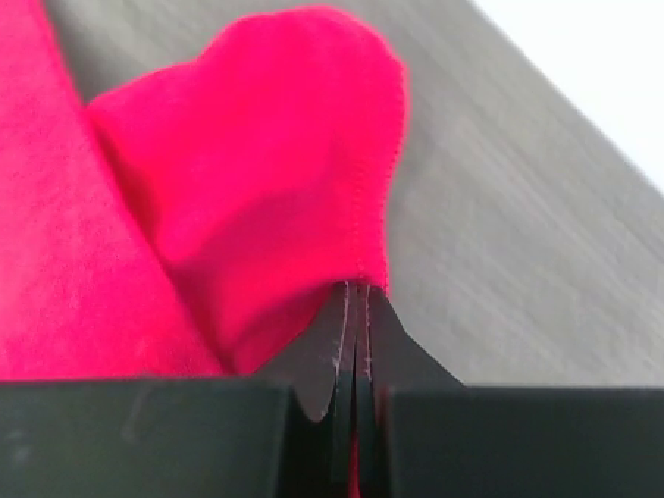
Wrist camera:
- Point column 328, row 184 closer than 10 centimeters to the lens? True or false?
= False.
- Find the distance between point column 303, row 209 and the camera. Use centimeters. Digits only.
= 14
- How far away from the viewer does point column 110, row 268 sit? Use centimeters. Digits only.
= 13
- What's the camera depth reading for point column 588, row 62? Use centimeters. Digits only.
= 17
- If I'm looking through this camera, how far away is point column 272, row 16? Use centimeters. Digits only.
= 14
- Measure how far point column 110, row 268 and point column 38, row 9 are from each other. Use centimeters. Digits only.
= 6
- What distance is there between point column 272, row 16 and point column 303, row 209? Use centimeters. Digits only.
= 5
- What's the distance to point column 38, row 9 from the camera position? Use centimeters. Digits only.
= 13
